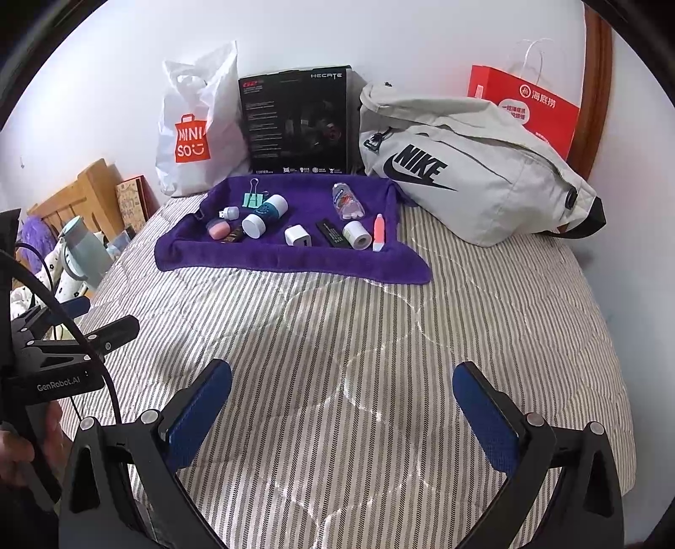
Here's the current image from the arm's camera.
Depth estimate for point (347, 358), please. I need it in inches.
9.7
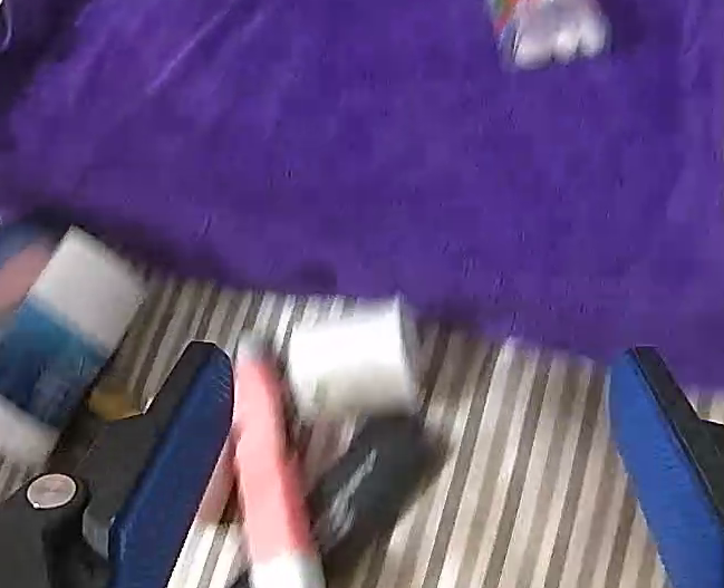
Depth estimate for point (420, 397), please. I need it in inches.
7.3
